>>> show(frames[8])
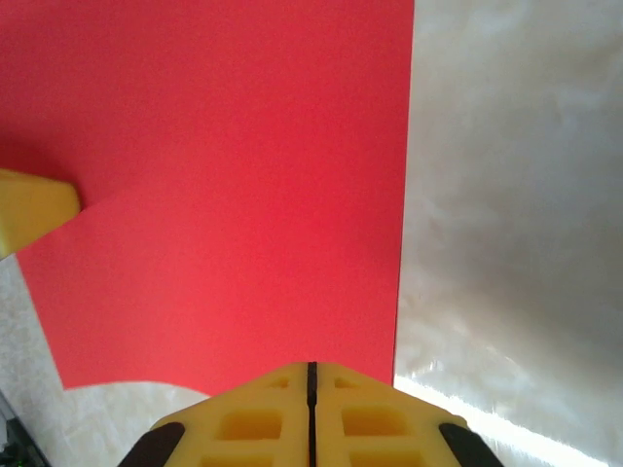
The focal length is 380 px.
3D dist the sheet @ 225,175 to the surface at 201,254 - 1.7 inches.
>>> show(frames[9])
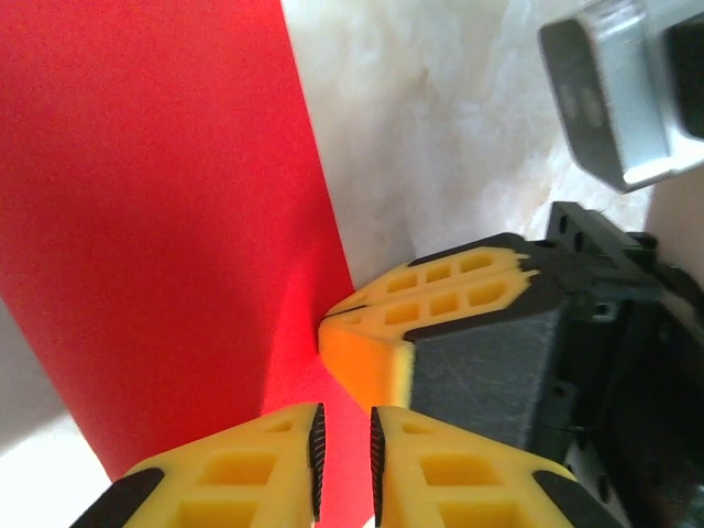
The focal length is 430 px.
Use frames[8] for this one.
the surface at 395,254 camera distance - 5.1 inches.
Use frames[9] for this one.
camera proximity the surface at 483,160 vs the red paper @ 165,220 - The red paper @ 165,220.
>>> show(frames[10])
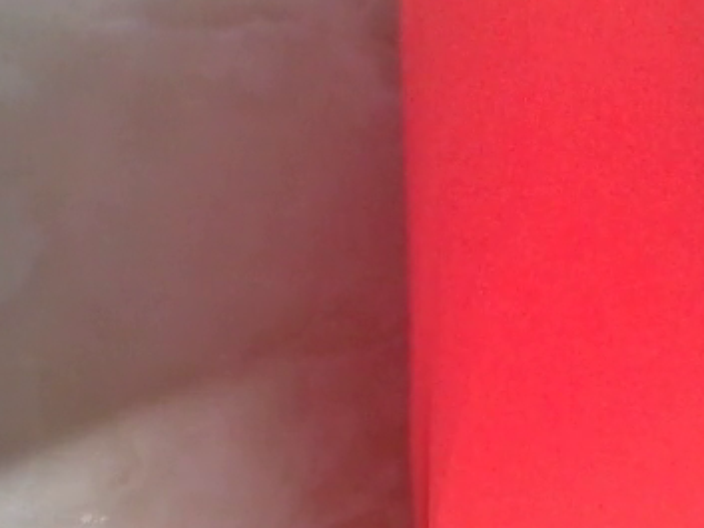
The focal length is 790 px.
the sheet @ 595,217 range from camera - 6.3 inches.
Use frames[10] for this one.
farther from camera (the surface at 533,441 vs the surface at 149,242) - The surface at 533,441.
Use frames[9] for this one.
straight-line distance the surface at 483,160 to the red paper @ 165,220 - 5.5 inches.
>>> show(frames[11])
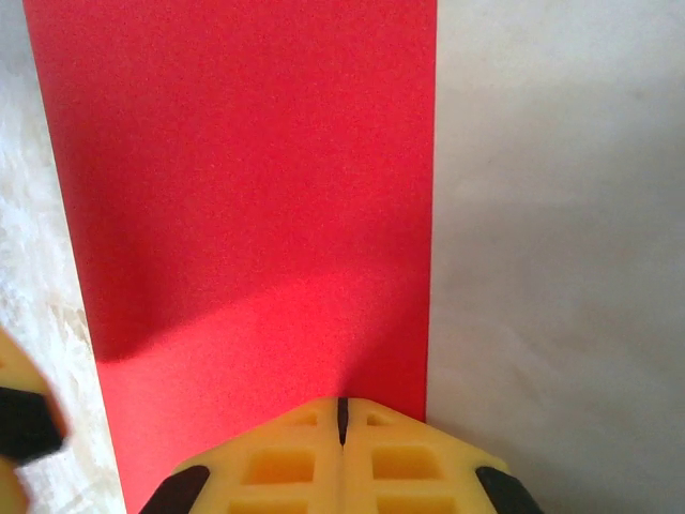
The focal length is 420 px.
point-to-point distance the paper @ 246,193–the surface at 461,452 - 2.8 inches.
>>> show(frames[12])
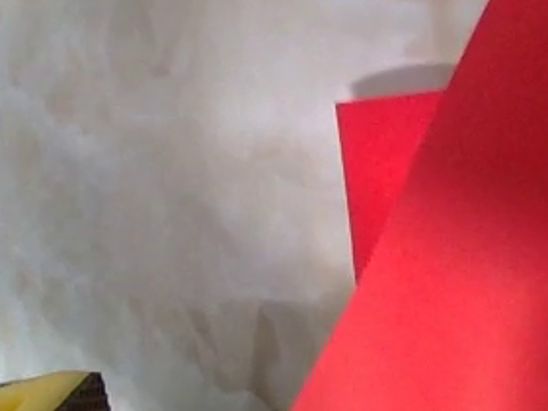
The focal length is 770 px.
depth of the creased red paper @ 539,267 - 4.3 inches.
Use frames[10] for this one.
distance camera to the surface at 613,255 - 6.5 inches.
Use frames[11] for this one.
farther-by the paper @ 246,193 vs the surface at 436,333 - 0.9 inches.
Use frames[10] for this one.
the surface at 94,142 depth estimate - 4.5 inches.
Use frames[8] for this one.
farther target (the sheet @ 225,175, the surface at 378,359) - The sheet @ 225,175.
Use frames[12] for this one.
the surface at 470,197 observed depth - 4.4 inches.
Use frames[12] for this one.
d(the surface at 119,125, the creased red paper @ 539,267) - 6.2 inches.
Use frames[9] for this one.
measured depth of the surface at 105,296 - 3.8 inches.
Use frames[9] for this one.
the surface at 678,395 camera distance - 3.6 inches.
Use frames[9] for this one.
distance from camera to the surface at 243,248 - 4.7 inches.
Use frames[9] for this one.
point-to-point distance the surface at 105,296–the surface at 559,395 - 4.4 inches.
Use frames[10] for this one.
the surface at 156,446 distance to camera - 4.8 inches.
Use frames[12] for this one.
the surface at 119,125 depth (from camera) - 9.3 inches.
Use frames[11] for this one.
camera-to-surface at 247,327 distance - 4.3 inches.
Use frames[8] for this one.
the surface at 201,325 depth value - 7.8 inches.
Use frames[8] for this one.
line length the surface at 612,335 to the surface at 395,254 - 2.4 inches.
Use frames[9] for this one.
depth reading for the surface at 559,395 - 4.3 inches.
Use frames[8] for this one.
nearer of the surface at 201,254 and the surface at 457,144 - The surface at 457,144.
